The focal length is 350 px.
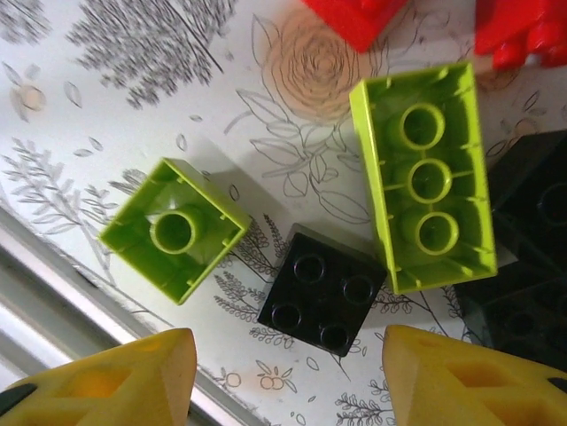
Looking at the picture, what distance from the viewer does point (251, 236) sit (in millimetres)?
124

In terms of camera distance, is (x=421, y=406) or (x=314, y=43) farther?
(x=314, y=43)

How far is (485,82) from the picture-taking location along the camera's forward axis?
0.12m

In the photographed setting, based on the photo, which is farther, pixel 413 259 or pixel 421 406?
pixel 413 259

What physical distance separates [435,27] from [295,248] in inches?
3.47

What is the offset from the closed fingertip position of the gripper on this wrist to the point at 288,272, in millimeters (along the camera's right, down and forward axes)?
(0, -17, 17)

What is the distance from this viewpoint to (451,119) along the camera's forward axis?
10.4 cm

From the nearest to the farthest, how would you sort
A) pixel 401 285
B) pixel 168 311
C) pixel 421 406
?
pixel 421 406 < pixel 401 285 < pixel 168 311

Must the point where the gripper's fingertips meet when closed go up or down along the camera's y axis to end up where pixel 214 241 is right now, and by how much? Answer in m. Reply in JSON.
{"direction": "up", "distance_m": 0.026}

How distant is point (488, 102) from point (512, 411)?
0.10 m

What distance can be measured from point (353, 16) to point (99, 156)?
0.312 ft

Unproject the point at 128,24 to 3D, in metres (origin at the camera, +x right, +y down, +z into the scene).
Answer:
(-0.053, -0.063, 0.115)

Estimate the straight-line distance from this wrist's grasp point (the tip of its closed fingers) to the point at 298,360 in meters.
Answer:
0.04

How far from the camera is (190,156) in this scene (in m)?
0.12

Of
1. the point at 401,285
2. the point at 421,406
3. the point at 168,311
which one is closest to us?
the point at 421,406

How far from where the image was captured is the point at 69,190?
0.12 meters

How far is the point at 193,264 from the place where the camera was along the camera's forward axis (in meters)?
0.12

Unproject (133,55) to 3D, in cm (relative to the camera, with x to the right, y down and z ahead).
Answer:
(-5.2, -5.3, 11.6)

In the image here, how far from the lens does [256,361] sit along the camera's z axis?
13.0 centimetres

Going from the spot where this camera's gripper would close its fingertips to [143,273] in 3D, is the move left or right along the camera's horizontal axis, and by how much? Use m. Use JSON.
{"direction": "left", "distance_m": 0.043}

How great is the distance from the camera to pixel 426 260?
11.3 cm

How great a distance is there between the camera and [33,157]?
12.0 centimetres

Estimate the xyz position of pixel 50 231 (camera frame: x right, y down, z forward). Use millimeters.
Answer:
(-85, 7, 123)

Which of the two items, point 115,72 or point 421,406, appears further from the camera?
point 115,72

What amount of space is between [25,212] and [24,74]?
0.05 m

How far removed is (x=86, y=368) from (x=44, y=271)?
73 millimetres

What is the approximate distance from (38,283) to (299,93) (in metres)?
0.12
